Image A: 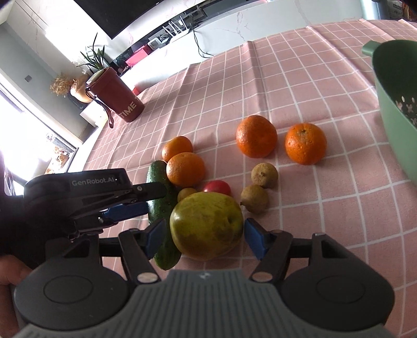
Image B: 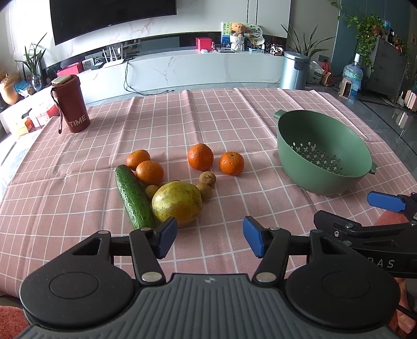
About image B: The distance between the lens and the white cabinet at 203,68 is one hundred fifty-eight centimetres.
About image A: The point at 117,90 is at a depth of forty-two centimetres.
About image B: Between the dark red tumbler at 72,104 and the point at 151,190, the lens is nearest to the point at 151,190.
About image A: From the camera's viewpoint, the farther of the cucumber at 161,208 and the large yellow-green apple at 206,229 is the cucumber.
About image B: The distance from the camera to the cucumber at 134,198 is twenty-six centimetres.
